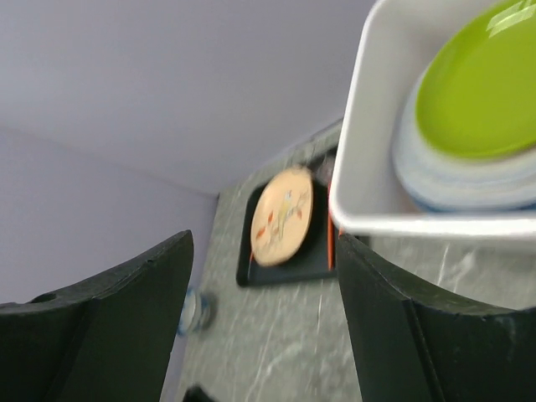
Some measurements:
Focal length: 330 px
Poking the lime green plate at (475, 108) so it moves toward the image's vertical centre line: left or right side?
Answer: right
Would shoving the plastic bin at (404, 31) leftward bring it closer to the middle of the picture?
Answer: yes
